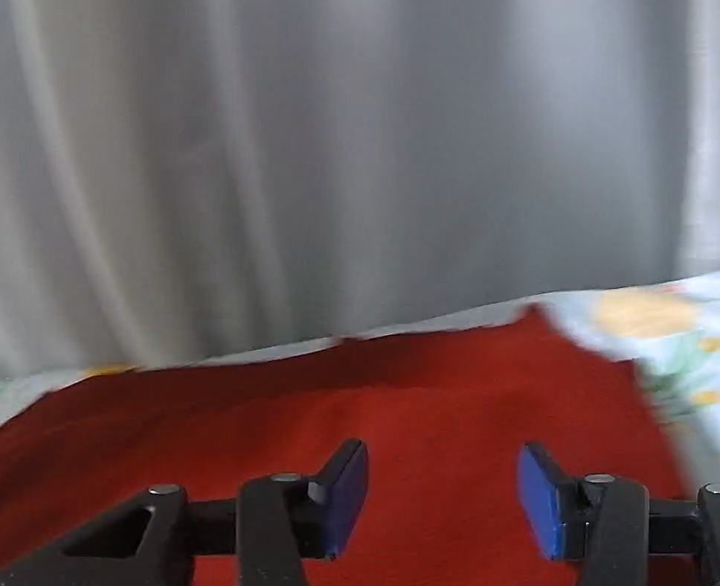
estimated 3D distance, the spot at (448, 78) to the spot at (683, 145):
18 cm
red knit garment pixel:
(301, 415)
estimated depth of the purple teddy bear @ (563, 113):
Purple teddy bear not found
